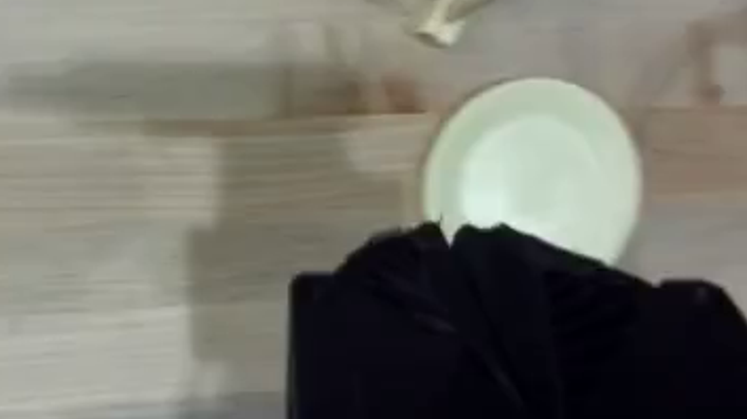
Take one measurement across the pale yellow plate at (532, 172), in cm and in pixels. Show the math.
Physical span ≈ 11.4 cm
Edges: (429, 146), (642, 180)
Span in the image = sqrt((642 - 429)^2 + (180 - 146)^2) = 216 px
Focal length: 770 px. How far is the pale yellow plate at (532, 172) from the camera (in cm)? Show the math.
Distance from the camera = focal length * physical span / span in the image = 770 * 11.4 / 216 = 40.6 cm
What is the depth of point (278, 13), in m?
0.38
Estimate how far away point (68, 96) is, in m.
0.37
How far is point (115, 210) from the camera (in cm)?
37.2
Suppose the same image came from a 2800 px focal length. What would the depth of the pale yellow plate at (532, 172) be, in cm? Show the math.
Distance from the camera = focal length * physical span / span in the image = 2800 * 11.4 / 216 = 147.8 cm
